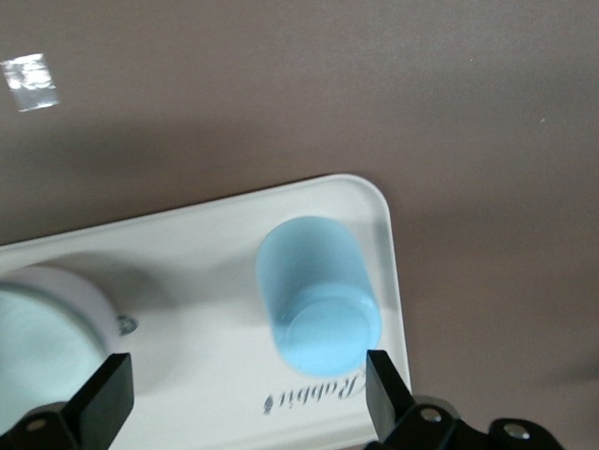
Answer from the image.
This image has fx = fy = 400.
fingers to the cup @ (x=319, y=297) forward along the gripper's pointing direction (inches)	1.3
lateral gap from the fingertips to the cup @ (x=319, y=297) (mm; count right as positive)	32
